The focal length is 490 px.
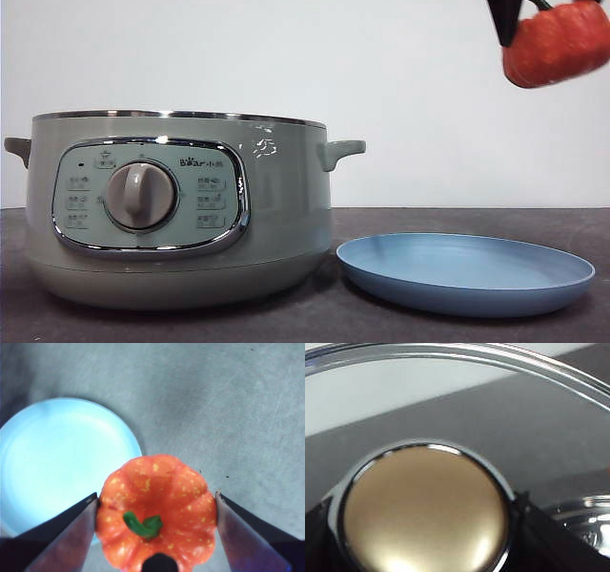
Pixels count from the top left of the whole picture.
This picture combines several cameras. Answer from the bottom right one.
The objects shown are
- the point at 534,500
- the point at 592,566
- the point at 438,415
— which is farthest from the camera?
the point at 438,415

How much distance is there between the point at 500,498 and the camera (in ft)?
0.360

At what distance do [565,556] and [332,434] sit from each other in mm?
759

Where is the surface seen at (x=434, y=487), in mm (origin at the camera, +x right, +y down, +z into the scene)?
(-5, 7, 108)

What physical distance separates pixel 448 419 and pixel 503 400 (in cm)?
9.8

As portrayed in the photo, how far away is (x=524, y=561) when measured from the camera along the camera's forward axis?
0.113 meters

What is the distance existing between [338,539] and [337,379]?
711mm

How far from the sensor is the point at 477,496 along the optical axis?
10.8 cm

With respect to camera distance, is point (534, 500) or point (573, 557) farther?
point (534, 500)

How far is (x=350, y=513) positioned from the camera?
10.4 centimetres

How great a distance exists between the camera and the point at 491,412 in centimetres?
78.7

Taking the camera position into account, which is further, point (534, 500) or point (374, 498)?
point (534, 500)

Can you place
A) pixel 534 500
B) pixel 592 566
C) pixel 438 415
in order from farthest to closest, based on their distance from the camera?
1. pixel 438 415
2. pixel 534 500
3. pixel 592 566

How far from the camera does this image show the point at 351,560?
0.322ft

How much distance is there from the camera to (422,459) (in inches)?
4.41

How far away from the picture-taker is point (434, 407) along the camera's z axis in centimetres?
82.4

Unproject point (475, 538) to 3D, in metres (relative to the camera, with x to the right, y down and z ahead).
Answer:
(0.004, 0.016, 0.102)

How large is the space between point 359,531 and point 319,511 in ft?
0.081

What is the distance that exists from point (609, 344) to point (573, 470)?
40.1 cm

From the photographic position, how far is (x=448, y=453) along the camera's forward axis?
11.4 centimetres

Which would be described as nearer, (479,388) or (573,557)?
(573,557)

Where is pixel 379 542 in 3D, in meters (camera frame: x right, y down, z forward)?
(-0.016, 0.017, 0.100)

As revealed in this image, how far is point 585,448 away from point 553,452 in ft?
0.133
